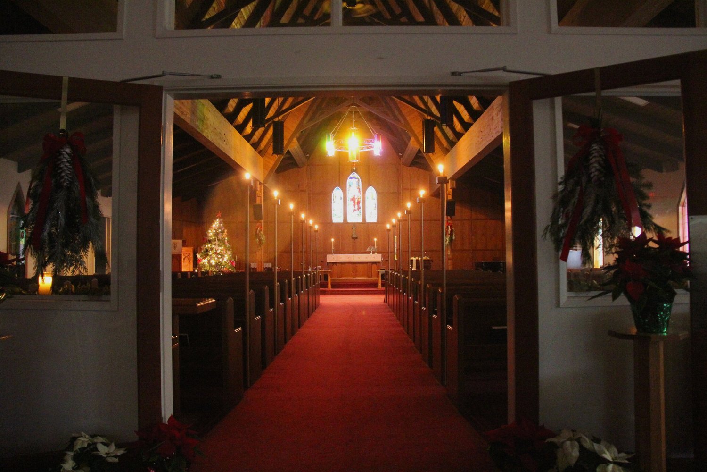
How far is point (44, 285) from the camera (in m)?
2.79
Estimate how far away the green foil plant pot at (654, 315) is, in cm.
214.5
